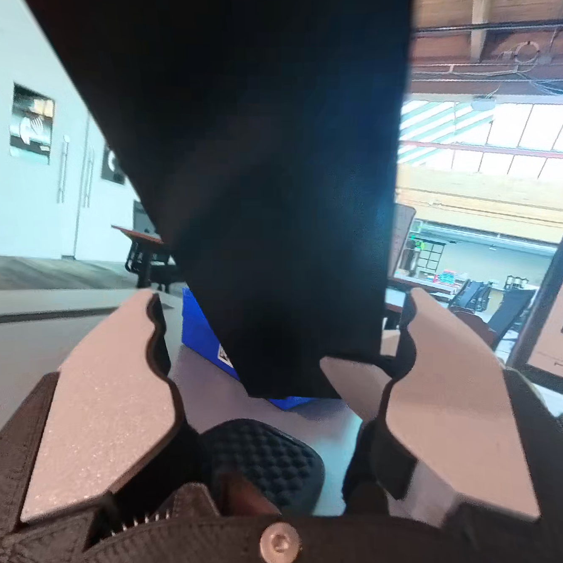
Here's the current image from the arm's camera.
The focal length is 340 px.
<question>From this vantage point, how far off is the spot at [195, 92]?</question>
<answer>80 millimeters</answer>
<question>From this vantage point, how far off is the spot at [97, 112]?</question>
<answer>86 millimeters</answer>
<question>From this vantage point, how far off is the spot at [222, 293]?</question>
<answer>130 millimeters</answer>
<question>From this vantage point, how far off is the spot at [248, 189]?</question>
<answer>96 millimeters</answer>
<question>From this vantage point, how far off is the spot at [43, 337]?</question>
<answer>509 millimeters</answer>
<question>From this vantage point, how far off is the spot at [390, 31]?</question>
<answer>66 millimeters</answer>
